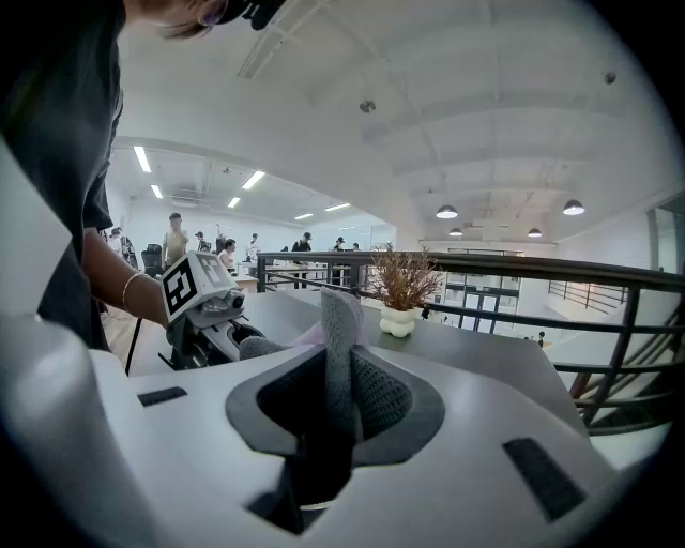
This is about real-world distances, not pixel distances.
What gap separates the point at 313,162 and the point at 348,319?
296.5 cm

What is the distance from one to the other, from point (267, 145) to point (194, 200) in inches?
218.84

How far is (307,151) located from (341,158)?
2.641 feet

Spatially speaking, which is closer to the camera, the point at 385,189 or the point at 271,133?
the point at 271,133

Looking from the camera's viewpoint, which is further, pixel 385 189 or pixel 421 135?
pixel 385 189

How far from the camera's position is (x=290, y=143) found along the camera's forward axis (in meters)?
2.039

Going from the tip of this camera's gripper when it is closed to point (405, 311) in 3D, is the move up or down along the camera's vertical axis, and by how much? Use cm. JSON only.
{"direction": "down", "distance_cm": 7.1}

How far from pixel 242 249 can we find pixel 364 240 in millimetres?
4835

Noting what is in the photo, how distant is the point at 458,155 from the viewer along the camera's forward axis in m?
2.877

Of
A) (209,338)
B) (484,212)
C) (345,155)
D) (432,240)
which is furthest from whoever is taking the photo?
(432,240)

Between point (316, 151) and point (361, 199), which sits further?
point (361, 199)

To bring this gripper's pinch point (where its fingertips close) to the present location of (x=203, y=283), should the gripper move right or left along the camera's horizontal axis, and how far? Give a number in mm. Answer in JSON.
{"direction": "left", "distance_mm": 143}

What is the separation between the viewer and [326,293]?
11.2 cm

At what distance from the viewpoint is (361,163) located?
10.706ft

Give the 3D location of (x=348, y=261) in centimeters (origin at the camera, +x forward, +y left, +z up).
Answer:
(98.6, -6.2, 3.9)

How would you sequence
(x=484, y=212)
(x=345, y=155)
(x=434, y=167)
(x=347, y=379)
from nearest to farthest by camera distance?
1. (x=347, y=379)
2. (x=345, y=155)
3. (x=434, y=167)
4. (x=484, y=212)

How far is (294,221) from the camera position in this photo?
6.579 m

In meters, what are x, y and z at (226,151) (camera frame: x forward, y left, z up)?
(1.464, 1.342, 1.402)

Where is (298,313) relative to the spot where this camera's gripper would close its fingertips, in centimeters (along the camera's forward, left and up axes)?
(52.8, 15.6, -13.0)

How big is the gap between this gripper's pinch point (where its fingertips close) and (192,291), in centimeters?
15.9

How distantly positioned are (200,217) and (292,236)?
390.0cm

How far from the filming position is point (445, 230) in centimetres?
605.4

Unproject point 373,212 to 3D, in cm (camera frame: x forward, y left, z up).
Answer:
(405.3, -90.5, 145.1)

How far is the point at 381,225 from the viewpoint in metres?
5.729

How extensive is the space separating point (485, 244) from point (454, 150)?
14.604ft

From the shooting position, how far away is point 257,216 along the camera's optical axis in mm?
6524

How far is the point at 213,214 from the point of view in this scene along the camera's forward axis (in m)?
5.507
